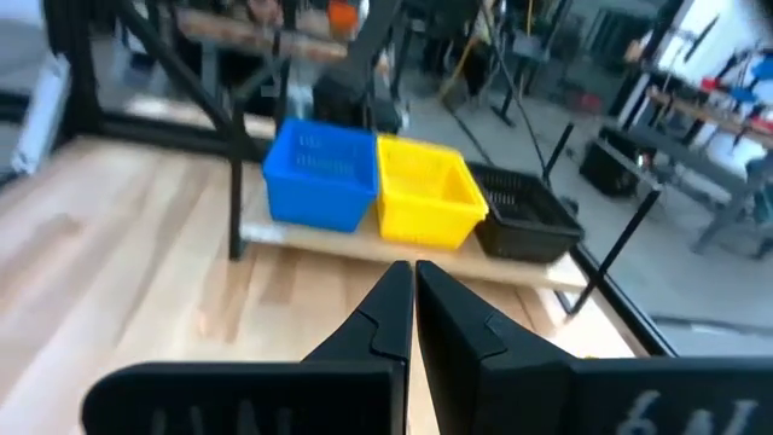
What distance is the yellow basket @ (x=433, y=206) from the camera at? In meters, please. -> Approximately 0.397 m.
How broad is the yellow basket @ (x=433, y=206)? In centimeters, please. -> I'd put it at 11.8 cm.
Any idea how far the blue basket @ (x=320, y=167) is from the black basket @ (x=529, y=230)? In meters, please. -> That's roughly 0.269 m.
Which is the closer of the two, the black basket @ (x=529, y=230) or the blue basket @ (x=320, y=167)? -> Going with the black basket.
